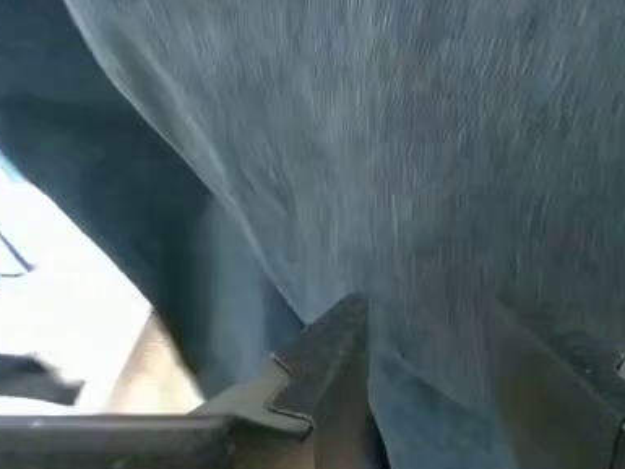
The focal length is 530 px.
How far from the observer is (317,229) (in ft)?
0.410

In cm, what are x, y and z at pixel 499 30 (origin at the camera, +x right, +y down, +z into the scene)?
(3.6, -4.0, 9.8)

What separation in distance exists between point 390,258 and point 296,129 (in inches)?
1.43

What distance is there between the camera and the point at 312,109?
11.6 cm

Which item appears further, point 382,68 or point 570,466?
point 382,68

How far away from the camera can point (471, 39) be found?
0.100m

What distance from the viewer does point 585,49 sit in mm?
95

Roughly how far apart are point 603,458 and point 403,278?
0.218 ft

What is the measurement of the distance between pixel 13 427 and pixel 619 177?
0.108 metres

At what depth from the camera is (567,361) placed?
69 millimetres

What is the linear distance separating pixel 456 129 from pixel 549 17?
0.027 metres

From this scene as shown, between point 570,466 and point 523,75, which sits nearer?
point 570,466

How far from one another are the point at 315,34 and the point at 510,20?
1.55 inches

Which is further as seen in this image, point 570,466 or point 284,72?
point 284,72

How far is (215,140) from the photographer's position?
0.128 meters

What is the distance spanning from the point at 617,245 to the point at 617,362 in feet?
0.154

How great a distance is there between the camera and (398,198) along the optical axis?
0.115 meters

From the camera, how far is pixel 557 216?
10.7cm

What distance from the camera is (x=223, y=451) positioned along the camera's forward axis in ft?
0.123

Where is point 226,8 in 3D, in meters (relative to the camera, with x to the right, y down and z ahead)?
(-0.018, -0.049, 0.116)

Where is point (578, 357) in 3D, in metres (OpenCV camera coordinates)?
(0.037, 0.017, 0.069)
